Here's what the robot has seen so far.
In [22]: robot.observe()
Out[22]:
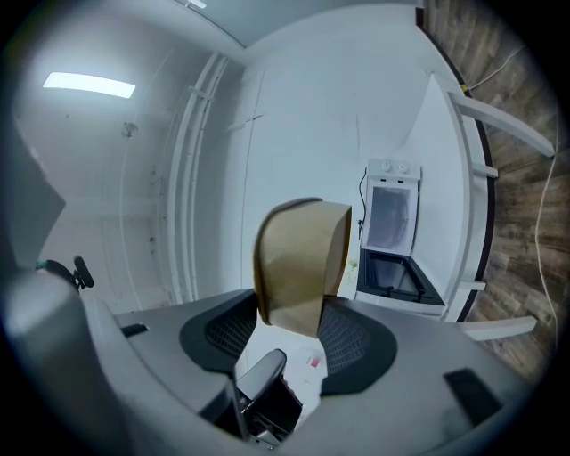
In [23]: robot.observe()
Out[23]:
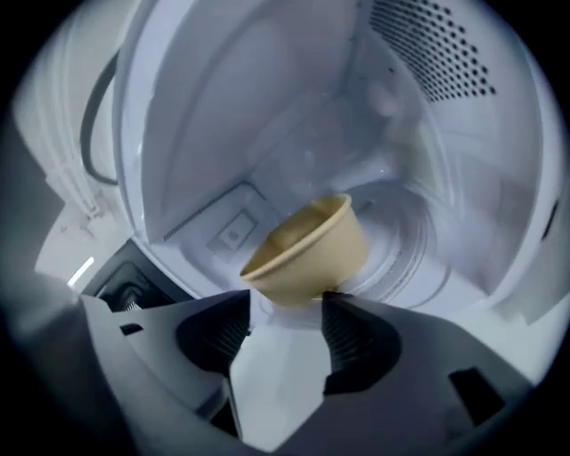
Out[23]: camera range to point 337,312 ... 7 centimetres.
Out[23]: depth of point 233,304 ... 7 centimetres.
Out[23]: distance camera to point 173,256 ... 16 centimetres.
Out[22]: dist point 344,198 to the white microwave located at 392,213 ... 45 centimetres.
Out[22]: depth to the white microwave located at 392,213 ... 56 centimetres.
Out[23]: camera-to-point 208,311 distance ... 5 centimetres.
